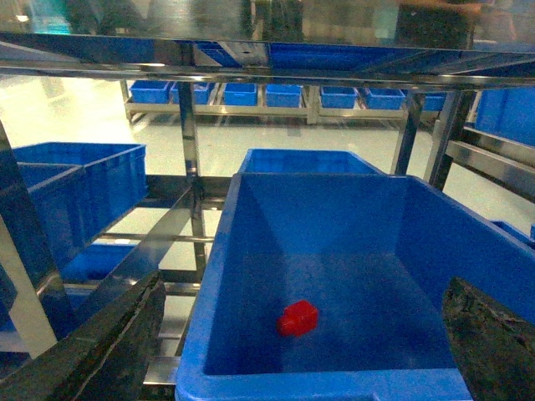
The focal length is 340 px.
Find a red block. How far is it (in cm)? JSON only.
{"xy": [298, 317], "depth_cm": 46.1}
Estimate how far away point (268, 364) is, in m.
0.423
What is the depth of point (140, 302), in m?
0.082
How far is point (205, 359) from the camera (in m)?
0.214
